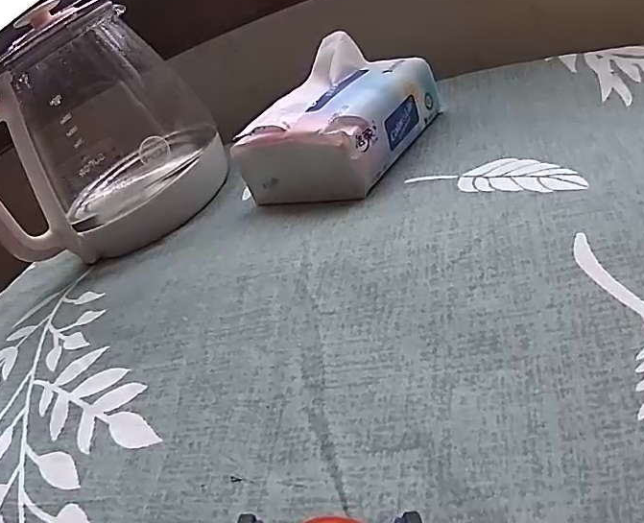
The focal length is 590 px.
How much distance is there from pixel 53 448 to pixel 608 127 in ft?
1.15

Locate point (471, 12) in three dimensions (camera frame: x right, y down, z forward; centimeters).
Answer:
(13.8, -24.2, 51.8)

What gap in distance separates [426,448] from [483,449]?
1.9cm

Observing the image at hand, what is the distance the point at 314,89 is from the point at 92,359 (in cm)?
23.2

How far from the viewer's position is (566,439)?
0.16 meters

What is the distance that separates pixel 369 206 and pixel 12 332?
0.27 m

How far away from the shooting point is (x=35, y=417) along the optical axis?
0.938ft

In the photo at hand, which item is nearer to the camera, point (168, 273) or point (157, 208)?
point (168, 273)

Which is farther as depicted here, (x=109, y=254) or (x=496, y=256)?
(x=109, y=254)

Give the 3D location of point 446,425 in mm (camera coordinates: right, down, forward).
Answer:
(40, 51, 178)

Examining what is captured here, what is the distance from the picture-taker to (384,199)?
0.33 m

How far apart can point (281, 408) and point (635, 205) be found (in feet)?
0.57

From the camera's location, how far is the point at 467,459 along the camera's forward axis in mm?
164

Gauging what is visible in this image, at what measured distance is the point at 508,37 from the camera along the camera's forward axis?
519 millimetres

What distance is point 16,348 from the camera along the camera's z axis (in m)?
0.36

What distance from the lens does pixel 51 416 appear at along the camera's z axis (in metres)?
0.28

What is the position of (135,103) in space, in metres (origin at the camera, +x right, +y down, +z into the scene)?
(-0.138, -0.124, 0.421)

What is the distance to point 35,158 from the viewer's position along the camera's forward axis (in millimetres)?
410

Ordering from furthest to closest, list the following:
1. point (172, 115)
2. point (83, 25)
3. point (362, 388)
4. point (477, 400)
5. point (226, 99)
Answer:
point (226, 99) → point (172, 115) → point (83, 25) → point (362, 388) → point (477, 400)

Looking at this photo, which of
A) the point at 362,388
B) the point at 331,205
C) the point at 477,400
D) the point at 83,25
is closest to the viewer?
the point at 477,400

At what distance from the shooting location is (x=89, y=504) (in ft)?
0.69

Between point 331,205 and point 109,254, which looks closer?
point 331,205

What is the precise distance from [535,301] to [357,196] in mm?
157
